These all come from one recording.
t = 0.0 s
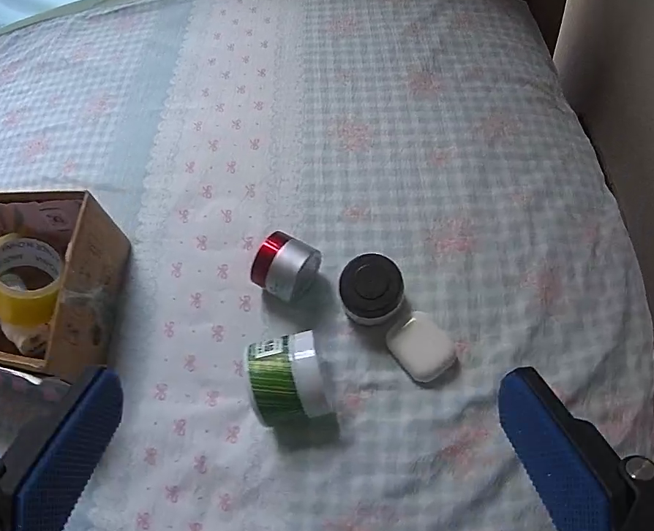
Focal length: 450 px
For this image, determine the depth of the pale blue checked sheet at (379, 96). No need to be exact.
The distance from the camera to the pale blue checked sheet at (379, 96) is 49 centimeters.
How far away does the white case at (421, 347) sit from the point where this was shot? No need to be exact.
From where the picture was taken, the white case at (421, 347) is about 35 centimeters away.
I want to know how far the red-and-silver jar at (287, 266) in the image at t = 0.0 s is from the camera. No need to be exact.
The depth of the red-and-silver jar at (287, 266) in the image at t = 0.0 s is 36 centimeters.
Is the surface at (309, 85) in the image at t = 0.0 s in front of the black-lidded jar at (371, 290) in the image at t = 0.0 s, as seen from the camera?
No
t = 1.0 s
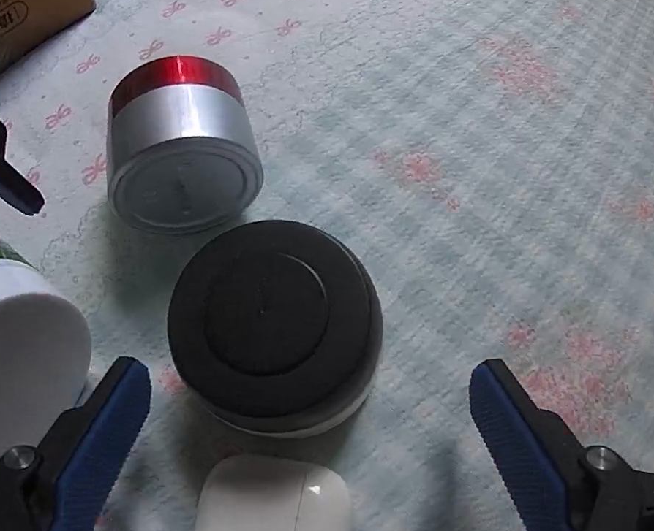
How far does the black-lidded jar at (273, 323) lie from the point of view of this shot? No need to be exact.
The z-distance from the camera to the black-lidded jar at (273, 323) is 10 centimeters.
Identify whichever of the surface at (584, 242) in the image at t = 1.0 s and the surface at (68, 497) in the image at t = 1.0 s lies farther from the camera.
Between the surface at (584, 242) in the image at t = 1.0 s and the surface at (68, 497) in the image at t = 1.0 s, the one lying at greater depth is the surface at (584, 242) in the image at t = 1.0 s.
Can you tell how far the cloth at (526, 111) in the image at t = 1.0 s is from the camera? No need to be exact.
From where the picture was taken, the cloth at (526, 111) in the image at t = 1.0 s is about 19 centimeters away.
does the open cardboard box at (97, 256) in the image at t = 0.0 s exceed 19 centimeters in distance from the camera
Yes
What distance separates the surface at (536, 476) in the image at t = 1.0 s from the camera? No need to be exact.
The surface at (536, 476) in the image at t = 1.0 s is at a depth of 7 centimeters.
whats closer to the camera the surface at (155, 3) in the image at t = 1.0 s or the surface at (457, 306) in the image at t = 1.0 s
Weighing the surface at (155, 3) in the image at t = 1.0 s against the surface at (457, 306) in the image at t = 1.0 s for camera distance, the nearer is the surface at (457, 306) in the image at t = 1.0 s.
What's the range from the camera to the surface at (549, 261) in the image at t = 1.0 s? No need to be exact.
Judging by eye, the surface at (549, 261) in the image at t = 1.0 s is 15 centimeters from the camera.
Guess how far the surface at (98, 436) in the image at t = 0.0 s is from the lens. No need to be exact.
The distance between the lens and the surface at (98, 436) in the image at t = 0.0 s is 9 centimeters.
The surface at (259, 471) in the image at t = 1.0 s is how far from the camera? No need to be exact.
Relative to the camera, the surface at (259, 471) in the image at t = 1.0 s sits at a depth of 11 centimeters.
